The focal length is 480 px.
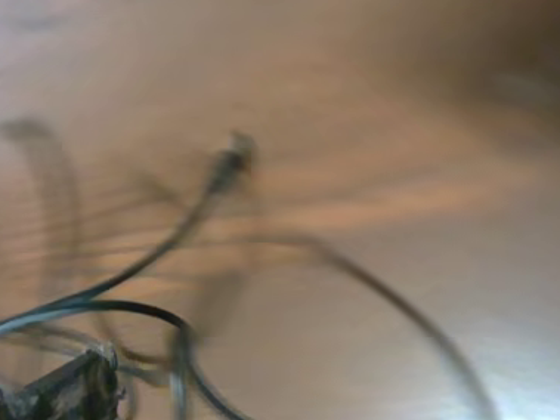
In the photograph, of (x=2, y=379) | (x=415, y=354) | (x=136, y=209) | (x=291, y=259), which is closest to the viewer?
(x=415, y=354)

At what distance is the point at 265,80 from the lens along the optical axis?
0.921 feet

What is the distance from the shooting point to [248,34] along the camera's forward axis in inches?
11.43

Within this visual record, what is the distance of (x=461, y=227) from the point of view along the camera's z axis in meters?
0.204

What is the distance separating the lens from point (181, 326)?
1.026ft

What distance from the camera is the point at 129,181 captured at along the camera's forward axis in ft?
1.159

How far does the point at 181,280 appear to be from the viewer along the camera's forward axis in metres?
0.315

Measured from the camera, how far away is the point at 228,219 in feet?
0.959

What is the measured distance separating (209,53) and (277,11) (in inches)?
2.20

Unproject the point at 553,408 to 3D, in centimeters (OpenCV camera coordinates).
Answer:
(10.9, 7.9, 17.6)

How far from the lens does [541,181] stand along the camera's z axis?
185mm

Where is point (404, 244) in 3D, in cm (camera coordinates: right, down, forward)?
(5.9, 1.6, 22.1)

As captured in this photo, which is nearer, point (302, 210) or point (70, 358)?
point (302, 210)

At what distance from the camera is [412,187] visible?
0.220 m

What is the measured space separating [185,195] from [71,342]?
0.166 meters

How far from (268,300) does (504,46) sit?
17.5 cm

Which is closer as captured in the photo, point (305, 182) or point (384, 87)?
point (384, 87)

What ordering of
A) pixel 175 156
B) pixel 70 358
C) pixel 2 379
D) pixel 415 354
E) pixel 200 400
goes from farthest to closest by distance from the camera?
pixel 2 379, pixel 70 358, pixel 175 156, pixel 200 400, pixel 415 354

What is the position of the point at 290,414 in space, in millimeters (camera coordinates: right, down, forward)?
(6, 110, 256)

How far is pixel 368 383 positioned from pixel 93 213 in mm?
248

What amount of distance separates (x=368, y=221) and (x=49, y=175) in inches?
11.79

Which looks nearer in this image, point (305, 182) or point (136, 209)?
point (305, 182)

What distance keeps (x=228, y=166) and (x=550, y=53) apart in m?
0.182
